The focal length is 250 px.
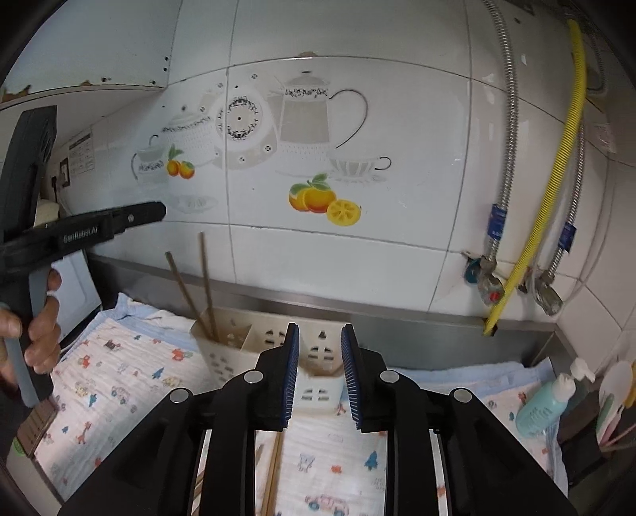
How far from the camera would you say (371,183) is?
295 millimetres

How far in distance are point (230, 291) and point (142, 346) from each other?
241 millimetres

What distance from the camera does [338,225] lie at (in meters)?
0.33

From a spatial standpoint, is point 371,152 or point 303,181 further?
point 303,181

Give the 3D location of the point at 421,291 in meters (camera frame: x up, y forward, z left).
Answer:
(-0.033, 0.354, -0.162)

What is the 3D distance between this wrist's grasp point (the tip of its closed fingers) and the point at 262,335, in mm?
211

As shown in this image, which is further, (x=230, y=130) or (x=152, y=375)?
(x=152, y=375)

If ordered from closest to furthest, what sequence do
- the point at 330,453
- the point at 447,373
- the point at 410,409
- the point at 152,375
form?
the point at 410,409, the point at 330,453, the point at 152,375, the point at 447,373

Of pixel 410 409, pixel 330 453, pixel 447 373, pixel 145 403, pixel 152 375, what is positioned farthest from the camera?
pixel 447 373

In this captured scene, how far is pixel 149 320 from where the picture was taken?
448mm

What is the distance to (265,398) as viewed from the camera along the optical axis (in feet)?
0.23

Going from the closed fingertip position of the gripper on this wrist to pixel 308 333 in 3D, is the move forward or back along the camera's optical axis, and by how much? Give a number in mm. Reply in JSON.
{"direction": "forward", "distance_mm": 178}

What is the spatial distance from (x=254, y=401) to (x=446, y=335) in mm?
374

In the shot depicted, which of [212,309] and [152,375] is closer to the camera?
[212,309]

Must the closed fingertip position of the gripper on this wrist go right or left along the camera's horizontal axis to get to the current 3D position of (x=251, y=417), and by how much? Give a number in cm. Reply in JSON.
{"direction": "left", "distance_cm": 2.0}

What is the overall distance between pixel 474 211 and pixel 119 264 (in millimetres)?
730

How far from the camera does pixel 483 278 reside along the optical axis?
0.27 metres

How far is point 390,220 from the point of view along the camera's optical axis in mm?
314

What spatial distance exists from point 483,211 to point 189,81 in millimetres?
479

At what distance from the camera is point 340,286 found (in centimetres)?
37.8

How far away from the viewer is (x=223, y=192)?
1.115 feet

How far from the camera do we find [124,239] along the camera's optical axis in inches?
17.19

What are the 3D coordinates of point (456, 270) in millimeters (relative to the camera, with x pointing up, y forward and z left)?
(0, 325, -209)

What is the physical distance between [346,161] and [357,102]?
81 mm

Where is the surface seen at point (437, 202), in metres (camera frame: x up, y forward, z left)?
(0.089, 0.287, -0.158)

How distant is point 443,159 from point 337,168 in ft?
0.46

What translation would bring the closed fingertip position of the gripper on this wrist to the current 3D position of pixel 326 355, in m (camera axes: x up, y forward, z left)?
(-0.080, 0.191, -0.011)
